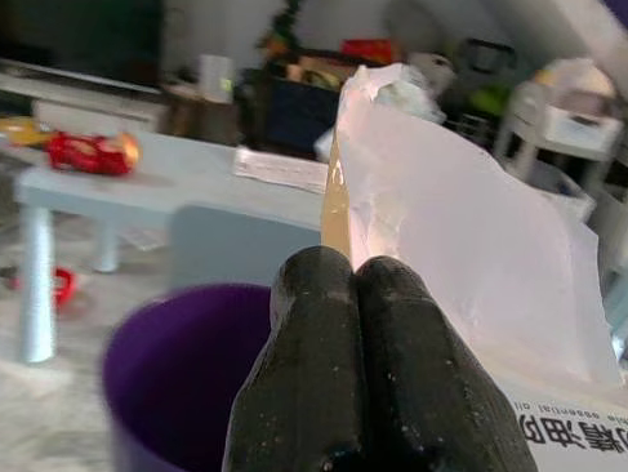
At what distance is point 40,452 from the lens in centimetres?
104.1

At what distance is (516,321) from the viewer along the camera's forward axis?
0.153 m

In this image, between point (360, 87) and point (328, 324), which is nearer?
point (328, 324)

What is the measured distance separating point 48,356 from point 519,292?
132.4 centimetres

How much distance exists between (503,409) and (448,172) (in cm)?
10.7

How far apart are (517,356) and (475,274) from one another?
2.5cm

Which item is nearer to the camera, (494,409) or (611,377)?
(494,409)

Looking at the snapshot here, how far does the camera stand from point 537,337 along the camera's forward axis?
154 mm

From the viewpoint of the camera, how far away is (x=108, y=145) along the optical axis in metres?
1.130

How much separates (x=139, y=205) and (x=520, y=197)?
98.1 cm

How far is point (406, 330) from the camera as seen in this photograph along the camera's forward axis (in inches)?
2.66

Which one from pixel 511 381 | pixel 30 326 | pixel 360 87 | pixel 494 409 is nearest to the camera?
pixel 494 409

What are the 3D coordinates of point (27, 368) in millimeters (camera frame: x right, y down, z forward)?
(-667, 307, 1218)

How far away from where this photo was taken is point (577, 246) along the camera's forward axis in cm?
17.9

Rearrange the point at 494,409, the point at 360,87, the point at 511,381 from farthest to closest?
1. the point at 360,87
2. the point at 511,381
3. the point at 494,409

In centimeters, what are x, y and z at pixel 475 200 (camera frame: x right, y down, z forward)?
(5.0, -1.1, 16.3)

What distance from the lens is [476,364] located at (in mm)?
67

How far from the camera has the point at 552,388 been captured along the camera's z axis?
0.131 meters

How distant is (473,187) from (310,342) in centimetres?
11.5

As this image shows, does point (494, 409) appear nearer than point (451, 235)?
Yes

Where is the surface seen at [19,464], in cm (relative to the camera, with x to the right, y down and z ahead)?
(-56.6, 44.1, 100.9)

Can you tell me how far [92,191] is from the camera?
1.079 meters
